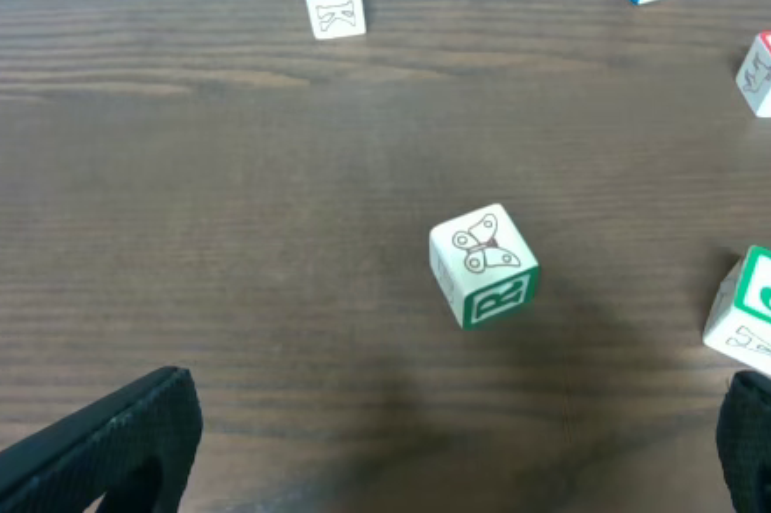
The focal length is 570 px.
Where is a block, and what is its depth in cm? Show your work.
Location: (482, 260)
Opposite edges: (464, 216), (504, 314)
Size in pixels = √((504 − 464)² + (314 − 216)²) = 106 px
Real size ≈ 4.0 cm
Distance from the camera = focal length × real size / size in pixels = 570 × 4.0 / 106 = 21.5 cm
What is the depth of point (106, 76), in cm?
30.2
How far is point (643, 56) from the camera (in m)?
0.312
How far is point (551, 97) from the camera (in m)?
0.293
